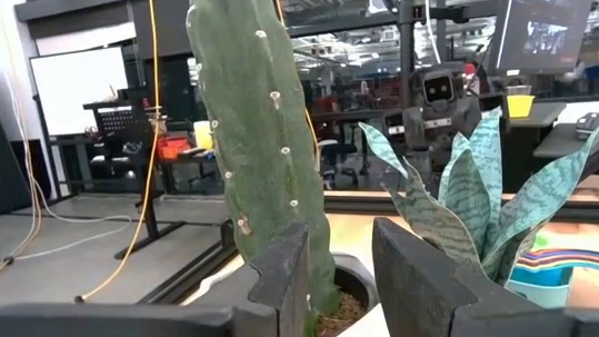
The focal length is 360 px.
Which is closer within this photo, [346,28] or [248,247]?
[248,247]

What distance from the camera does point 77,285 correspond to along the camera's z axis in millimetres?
2187

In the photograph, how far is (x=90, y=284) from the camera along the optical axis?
86.30 inches

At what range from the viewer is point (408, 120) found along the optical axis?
0.569 meters

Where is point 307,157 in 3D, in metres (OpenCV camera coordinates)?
(0.005, -0.007, 0.225)

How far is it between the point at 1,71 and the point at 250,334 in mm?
4778

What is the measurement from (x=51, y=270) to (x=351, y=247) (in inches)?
100.94

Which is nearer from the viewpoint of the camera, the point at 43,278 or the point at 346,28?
the point at 43,278

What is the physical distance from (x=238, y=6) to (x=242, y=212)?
115 millimetres

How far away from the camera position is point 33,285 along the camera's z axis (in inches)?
88.11

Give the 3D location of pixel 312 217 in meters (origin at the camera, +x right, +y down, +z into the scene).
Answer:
(0.009, 0.031, 0.227)

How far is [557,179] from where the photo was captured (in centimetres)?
25.1

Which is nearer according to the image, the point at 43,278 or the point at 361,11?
the point at 43,278

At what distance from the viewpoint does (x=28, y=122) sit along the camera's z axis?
380.4 cm

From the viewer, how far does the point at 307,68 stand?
3669 mm

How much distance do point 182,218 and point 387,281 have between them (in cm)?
333.1

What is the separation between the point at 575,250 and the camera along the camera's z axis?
39.5 cm

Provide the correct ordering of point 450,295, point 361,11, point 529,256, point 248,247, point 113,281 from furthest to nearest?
point 361,11 > point 113,281 > point 529,256 > point 248,247 > point 450,295

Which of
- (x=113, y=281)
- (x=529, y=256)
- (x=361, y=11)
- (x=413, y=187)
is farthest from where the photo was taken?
(x=361, y=11)

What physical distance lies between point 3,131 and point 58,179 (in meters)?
0.680

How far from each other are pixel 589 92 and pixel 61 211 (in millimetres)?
5258

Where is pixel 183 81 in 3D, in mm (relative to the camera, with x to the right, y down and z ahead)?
(-1170, -880, 3662)

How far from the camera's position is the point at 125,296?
79.55 inches
